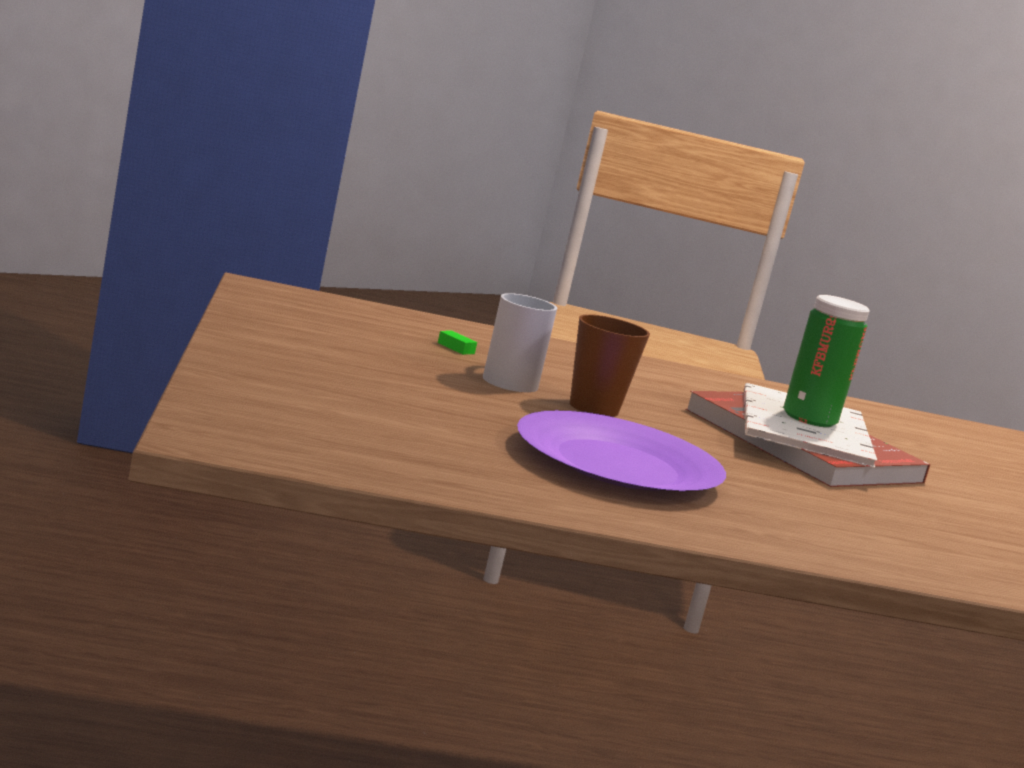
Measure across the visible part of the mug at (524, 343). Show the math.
Real span: about 6.6 cm
Endpoints: (492, 336), (546, 349)
Span in the image = sqrt((546 - 492)^2 + (349 - 336)^2) = 56 px
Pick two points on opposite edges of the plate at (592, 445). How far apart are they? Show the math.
Real span: about 21.9 cm
Endpoints: (518, 427), (724, 478)
Span in the image = sqrt((724 - 518)^2 + (478 - 427)^2) = 212 px
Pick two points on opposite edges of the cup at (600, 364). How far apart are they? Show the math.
Real span: about 7.1 cm
Endpoints: (574, 361), (635, 370)
Span in the image = sqrt((635 - 574)^2 + (370 - 361)^2) = 62 px
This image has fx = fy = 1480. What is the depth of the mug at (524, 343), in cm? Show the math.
Distance = focal length * real span / span in the image = 1480 * 6.6 / 56 = 174.4 cm
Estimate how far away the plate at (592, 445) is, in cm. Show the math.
Distance = focal length * real span / span in the image = 1480 * 21.9 / 212 = 152.9 cm
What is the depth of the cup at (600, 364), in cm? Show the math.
Distance = focal length * real span / span in the image = 1480 * 7.1 / 62 = 169.5 cm
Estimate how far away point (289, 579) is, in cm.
253.8
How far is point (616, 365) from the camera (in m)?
1.686
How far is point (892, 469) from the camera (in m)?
1.703
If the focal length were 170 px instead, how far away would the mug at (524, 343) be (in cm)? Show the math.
Distance = focal length * real span / span in the image = 170 * 6.6 / 56 = 20.0 cm
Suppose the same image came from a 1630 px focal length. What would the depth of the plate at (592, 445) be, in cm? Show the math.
Distance = focal length * real span / span in the image = 1630 * 21.9 / 212 = 168.4 cm
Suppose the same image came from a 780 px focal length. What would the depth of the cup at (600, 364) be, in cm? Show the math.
Distance = focal length * real span / span in the image = 780 * 7.1 / 62 = 89.3 cm
